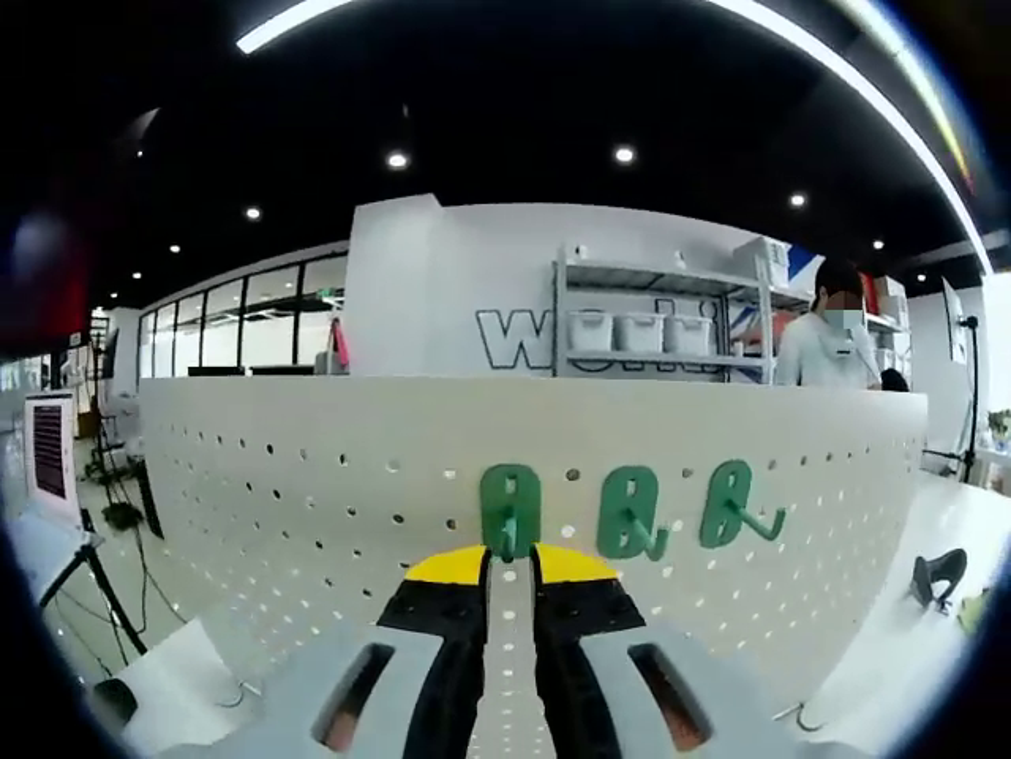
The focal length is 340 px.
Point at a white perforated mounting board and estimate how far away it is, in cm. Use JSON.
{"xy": [286, 490], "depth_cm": 14.4}
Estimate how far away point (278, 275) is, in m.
3.183
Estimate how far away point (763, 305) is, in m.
1.774
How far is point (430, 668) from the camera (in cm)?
4.5
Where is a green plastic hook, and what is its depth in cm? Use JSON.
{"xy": [509, 509], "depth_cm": 13.4}
